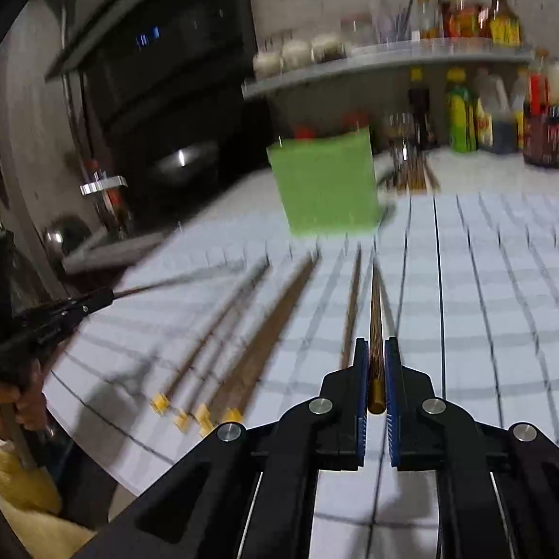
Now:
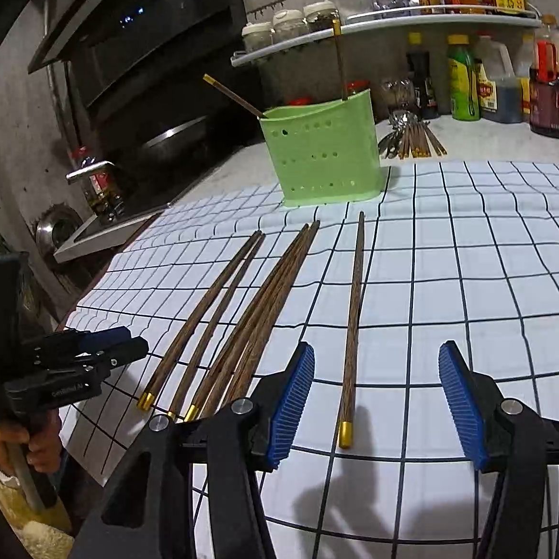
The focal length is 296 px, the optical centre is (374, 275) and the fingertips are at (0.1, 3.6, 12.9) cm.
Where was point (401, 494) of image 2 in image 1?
[379, 488]
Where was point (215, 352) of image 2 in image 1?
[224, 363]
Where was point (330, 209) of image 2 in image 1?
[330, 238]
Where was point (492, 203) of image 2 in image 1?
[477, 235]
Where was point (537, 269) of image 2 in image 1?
[512, 293]
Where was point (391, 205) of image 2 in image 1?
[386, 236]
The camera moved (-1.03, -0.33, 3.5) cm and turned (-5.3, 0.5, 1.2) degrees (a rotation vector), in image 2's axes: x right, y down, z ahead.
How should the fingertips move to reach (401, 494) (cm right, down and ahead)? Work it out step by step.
In image 1: (379, 488)
Lens distortion: too large to triangulate
Estimated depth ≈ 12.1 cm
Right of the camera ≈ 1.4 cm
Down from the camera ≈ 11.2 cm
Offset = (right, down, depth) − fingertips = (1.4, 11.2, 12.1) − (0.1, 3.6, 12.9) = (1.3, 7.6, -0.8) cm
Would closing now pinch that exact spot? no
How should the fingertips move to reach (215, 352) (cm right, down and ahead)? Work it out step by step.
In image 1: (224, 363)
Lens distortion: too large to triangulate
Estimated depth ≈ 21.3 cm
Right of the camera ≈ -13.1 cm
Down from the camera ≈ 6.4 cm
Offset = (right, down, depth) − fingertips = (-13.1, 6.4, 21.3) − (0.1, 3.6, 12.9) = (-13.2, 2.8, 8.4) cm
Would closing now pinch that exact spot? no
